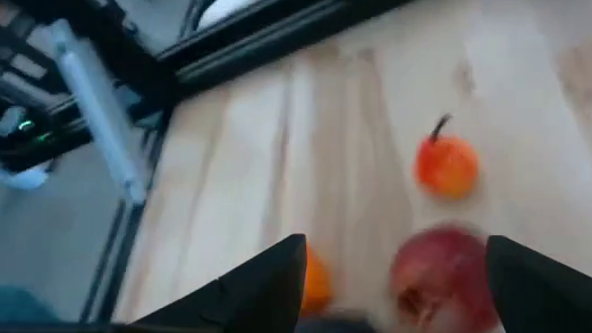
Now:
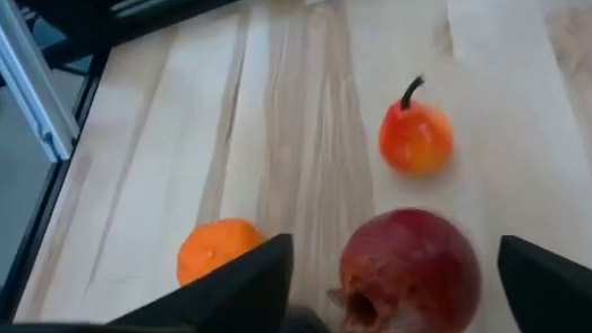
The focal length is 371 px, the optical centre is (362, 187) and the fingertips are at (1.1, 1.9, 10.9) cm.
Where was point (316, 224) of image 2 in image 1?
[365, 243]
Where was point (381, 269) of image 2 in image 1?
[422, 276]
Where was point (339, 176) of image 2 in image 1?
[380, 203]
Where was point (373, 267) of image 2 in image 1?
[416, 274]
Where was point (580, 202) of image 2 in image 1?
out of view
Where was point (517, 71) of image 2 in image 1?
[531, 104]
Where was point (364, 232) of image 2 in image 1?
[407, 247]
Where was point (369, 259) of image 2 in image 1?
[412, 268]
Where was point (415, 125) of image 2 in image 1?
[445, 155]
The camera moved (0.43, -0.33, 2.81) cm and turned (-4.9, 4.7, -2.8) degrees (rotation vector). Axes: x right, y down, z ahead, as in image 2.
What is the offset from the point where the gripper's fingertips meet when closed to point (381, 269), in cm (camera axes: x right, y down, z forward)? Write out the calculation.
Match in image 1: (422, 276)
Lens distortion: small
Without the rotation = (422, 276) rotated by (4.9, -4.7, 2.8) degrees = (387, 244)
Disparity in y = 244 - 269 = -25 px
Pixels from centre = 244 - 187 = 57 px
Depth = (focal length * move down - pixels from centre * move ahead) / disparity = (371 * (-0.33) - 57 * 2.81) / (-25) = (-122.43 - 160.17) / (-25) = -282.6 / (-25) = 11.3 cm
Right of the camera = (x - centre x) * depth / focal length = (381 - 362) * 11.3 / 371 = 0.6 cm
Down from the camera = (y - centre y) * depth / focal length = (269 - 187) * 11.3 / 371 = 2.5 cm
From the fingertips = (right, down, depth) - fingertips = (0.6, 2.5, 11.3) - (1.1, 1.9, 10.9) = (-0.5, 0.6, 0.4) cm
Would the fingertips close on that exact spot? yes
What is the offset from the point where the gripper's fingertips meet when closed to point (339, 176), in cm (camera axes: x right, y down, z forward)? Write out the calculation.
Match in image 1: (380, 203)
Lens distortion: small, but the shift is too small to rely on once the turn is undone
Depth by eye ≈ 17.9 cm
Right of the camera = (x - centre x) * depth / focal length = (339 - 362) * 17.9 / 371 = -1.1 cm
Down from the camera = (y - centre y) * depth / focal length = (176 - 187) * 17.9 / 371 = -0.5 cm
From the fingertips = (right, down, depth) - fingertips = (-1.1, -0.5, 17.9) - (1.1, 1.9, 10.9) = (-2.2, -2.4, 7.0) cm
Would the fingertips close on that exact spot? no
